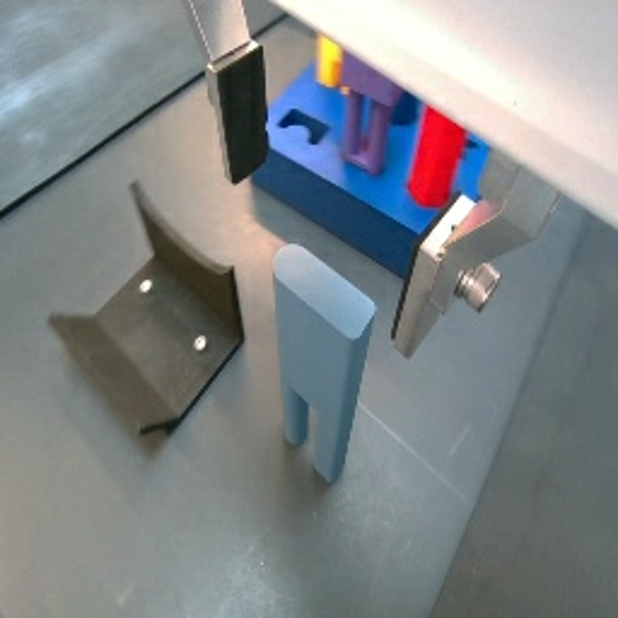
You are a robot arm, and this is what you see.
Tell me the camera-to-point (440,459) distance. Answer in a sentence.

From where the picture was taken, point (440,459) is about 0.292 m away.

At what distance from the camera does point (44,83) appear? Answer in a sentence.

Point (44,83) is at a depth of 0.429 m.

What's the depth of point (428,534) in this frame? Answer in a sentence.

In camera coordinates, point (428,534) has a depth of 0.268 m.

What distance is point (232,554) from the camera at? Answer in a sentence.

The range from the camera to point (232,554) is 0.262 m.

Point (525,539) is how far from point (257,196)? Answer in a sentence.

Measured point to point, point (257,196) and point (525,539) are 0.338 m apart.

